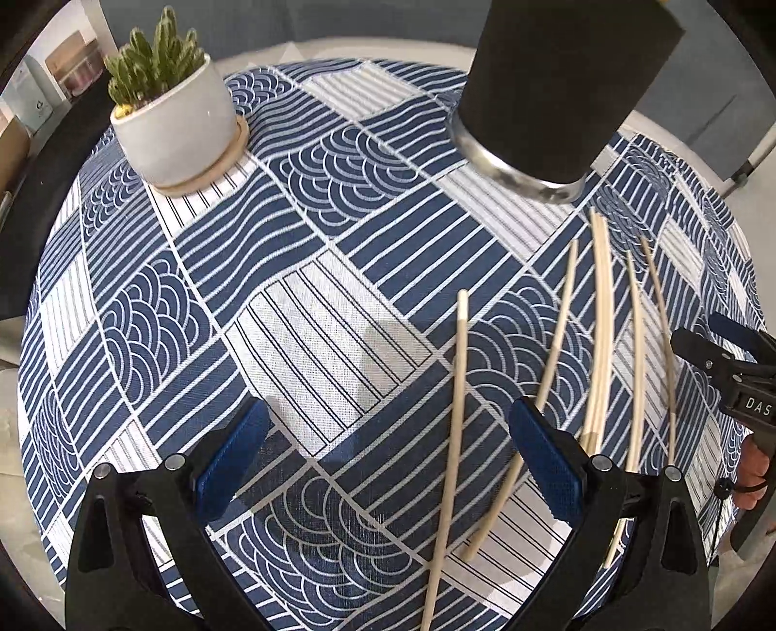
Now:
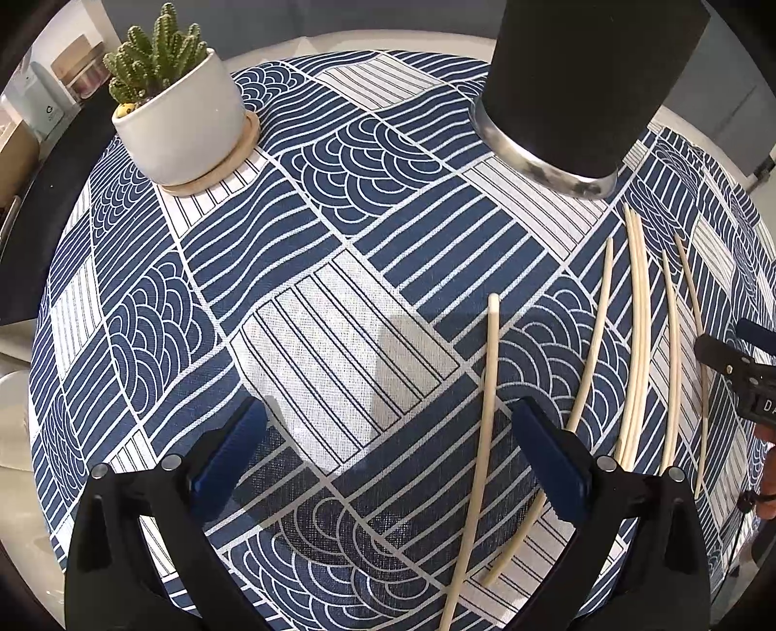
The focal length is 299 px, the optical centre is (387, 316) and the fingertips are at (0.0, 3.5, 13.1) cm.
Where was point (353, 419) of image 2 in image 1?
[338, 402]
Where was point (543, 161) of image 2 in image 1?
[514, 168]
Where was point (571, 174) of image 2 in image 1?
[539, 180]
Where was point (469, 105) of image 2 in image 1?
[446, 114]
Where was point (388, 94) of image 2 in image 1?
[370, 103]
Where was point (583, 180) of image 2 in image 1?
[550, 186]
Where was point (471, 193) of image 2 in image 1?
[443, 200]
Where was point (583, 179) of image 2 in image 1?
[551, 185]
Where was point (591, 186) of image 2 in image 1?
[558, 191]
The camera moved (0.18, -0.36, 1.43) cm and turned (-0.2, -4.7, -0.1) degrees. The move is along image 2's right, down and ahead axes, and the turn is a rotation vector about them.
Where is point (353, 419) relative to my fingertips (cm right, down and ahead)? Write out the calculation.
Same point in image 1: (338, 402)
Lens distortion: small
With the camera's turn undone = (338, 402) rotated by (0.2, 4.7, 0.1) degrees = (363, 400)
Shift in y = 400 - 419 = -19 px
Pixels from centre = 400 - 316 = 84 px
Depth = (focal length * move down - pixels from centre * move ahead) / shift = (299 * (-0.36) - 84 * 1.43) / (-19) = (-107.64 - 120.12) / (-19) = -227.76 / (-19) = 12.0 cm
Right of the camera ~ -1.4 cm
Down from the camera ~ 4.4 cm
From the fingertips = (right, down, depth) - fingertips = (-1.4, 4.4, 12.0) - (0.0, 3.5, 13.1) = (-1.4, 0.9, -1.1) cm
If I closed now, would that point be between the fingertips? yes
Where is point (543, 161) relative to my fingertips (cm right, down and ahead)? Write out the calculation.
Same point in image 1: (514, 168)
Lens distortion: too large to triangulate
Estimated depth ~ 14.1 cm
Right of the camera ~ 9.2 cm
Down from the camera ~ -9.1 cm
From the fingertips = (right, down, depth) - fingertips = (9.2, -9.1, 14.1) - (0.0, 3.5, 13.1) = (9.2, -12.6, 1.0) cm
If I closed now, would that point be between the fingertips? no
